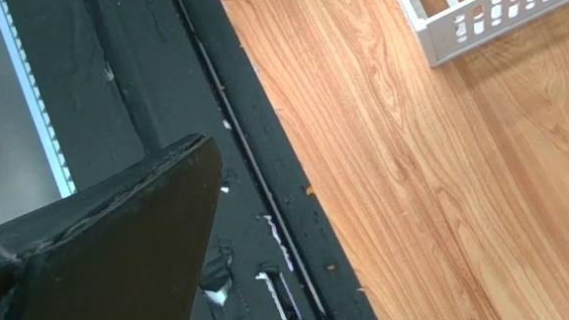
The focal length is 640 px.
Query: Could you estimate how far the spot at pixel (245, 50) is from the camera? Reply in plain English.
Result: Looks like 46.7 cm.
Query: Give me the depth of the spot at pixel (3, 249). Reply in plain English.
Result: Approximately 9.4 cm.
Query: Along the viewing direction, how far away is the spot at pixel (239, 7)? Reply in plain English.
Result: About 46.8 cm from the camera.
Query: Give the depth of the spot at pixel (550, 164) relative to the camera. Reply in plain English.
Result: Somewhere near 39.3 cm.
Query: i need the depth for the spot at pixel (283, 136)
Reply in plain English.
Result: Roughly 45.1 cm.
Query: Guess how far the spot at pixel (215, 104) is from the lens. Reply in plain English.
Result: It's about 46.6 cm away.
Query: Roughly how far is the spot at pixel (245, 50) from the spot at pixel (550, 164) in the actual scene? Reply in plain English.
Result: ~22.7 cm
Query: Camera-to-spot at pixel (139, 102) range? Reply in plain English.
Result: Roughly 48.1 cm.
